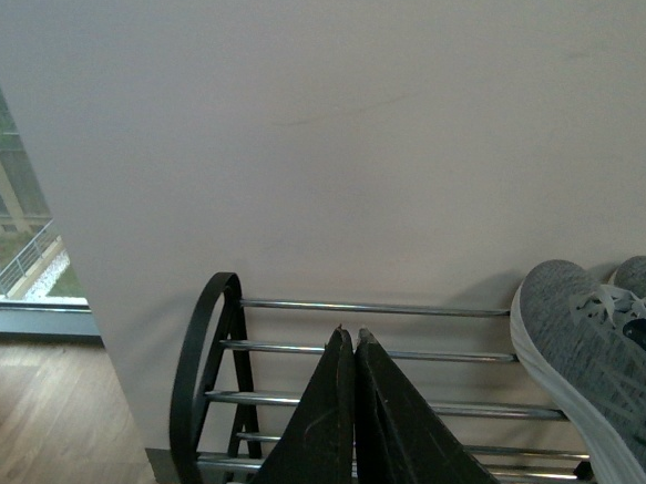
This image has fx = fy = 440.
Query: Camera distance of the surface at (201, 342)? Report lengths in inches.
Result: Its depth is about 12.4 in.
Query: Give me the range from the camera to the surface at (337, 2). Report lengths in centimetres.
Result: The camera is 31.5 cm from the surface at (337, 2).
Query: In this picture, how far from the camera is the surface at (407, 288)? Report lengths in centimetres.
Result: Depth: 46.0 cm.
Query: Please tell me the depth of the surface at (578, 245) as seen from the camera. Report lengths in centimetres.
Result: Approximately 42.5 cm.
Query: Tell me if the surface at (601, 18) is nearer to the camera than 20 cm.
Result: No
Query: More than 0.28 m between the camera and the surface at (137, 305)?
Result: Yes
